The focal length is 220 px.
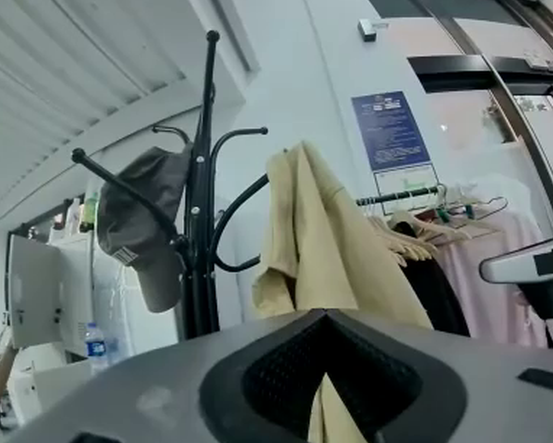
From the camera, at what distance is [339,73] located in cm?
108.1

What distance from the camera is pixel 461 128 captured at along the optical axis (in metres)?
1.15

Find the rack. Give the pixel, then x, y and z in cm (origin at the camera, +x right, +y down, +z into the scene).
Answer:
(201,197), at (-12.6, -3.9, 36.8)

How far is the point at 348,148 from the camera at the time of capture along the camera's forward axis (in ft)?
3.22

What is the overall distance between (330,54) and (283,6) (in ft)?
2.95

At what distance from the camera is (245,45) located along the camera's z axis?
1.10 metres

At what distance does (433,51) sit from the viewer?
1273 millimetres

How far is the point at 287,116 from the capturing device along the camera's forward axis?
1128 millimetres

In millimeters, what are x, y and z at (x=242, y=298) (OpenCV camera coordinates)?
(-154, 339, 955)

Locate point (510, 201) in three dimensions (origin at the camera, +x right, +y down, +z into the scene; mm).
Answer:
(863, -57, 532)

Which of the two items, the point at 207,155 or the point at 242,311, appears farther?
the point at 242,311

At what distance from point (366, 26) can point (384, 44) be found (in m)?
0.18

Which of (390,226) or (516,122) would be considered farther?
(516,122)

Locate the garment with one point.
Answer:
[316,241]

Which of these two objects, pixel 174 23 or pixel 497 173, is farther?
pixel 497 173

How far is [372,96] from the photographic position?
984 mm

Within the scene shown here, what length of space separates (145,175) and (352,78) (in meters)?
1.20

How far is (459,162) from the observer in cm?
107.6

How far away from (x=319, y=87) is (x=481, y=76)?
4.734 ft
